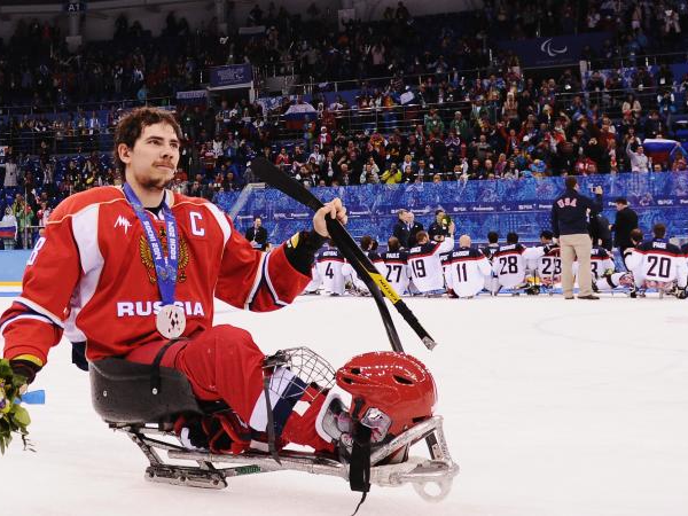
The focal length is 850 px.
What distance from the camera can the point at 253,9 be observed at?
89.3 ft

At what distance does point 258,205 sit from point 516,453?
484 inches

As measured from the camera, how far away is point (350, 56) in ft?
77.0

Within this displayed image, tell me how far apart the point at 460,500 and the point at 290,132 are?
19.4 m

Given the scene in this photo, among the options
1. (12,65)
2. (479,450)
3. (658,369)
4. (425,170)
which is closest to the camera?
(479,450)

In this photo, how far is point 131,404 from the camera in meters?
2.39

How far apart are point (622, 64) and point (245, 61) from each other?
10947 millimetres

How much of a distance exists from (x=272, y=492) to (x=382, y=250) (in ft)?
38.8

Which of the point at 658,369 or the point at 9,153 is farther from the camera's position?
the point at 9,153

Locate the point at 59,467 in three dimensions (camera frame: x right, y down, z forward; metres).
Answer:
(-0.94, 0.69, 2.81)

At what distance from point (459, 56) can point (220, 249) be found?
2020 centimetres

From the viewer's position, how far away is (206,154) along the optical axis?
68.9 feet

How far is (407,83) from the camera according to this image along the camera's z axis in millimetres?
22110

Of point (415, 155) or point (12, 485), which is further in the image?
point (415, 155)

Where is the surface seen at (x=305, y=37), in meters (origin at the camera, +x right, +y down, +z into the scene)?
(-1.16, -6.65, 25.56)

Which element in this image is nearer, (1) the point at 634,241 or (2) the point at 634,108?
(1) the point at 634,241

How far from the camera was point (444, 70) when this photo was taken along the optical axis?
2163 cm

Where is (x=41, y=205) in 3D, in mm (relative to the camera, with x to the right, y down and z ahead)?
(-6626, -1144, 18673)

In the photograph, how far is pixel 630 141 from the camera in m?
15.2

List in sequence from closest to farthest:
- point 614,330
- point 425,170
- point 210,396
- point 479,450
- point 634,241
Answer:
point 210,396, point 479,450, point 614,330, point 634,241, point 425,170

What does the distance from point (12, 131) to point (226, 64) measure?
6414 mm

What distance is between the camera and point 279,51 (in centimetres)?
2533

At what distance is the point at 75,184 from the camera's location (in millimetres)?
21001
